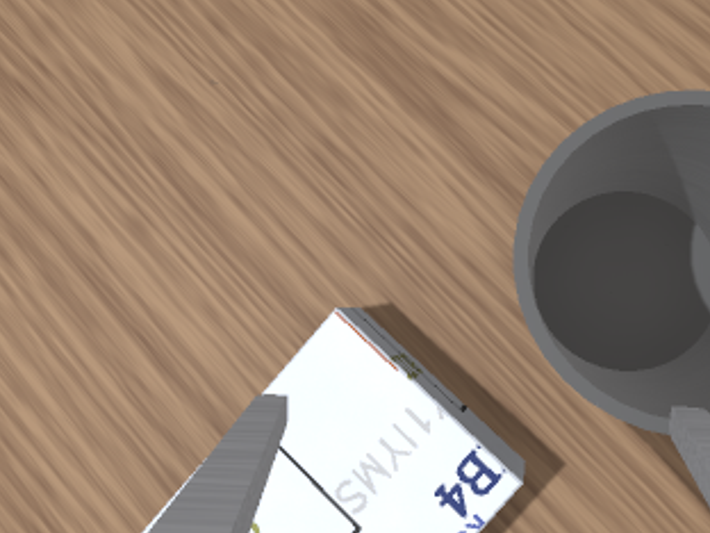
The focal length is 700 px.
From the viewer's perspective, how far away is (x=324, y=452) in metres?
0.23

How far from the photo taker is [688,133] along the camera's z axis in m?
0.15

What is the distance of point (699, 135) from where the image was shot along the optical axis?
15.2 cm

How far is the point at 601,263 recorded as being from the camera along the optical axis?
0.772 feet

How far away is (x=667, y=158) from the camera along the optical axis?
17.8 centimetres

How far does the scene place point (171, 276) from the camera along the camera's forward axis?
281 mm
